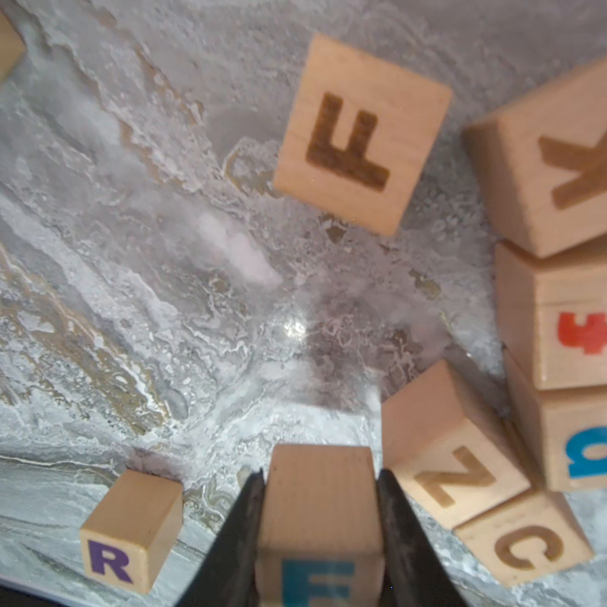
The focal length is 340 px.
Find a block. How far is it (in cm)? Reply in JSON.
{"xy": [366, 115], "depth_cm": 6.9}
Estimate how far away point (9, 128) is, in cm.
11.3
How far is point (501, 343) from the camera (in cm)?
11.1
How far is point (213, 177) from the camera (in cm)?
10.8
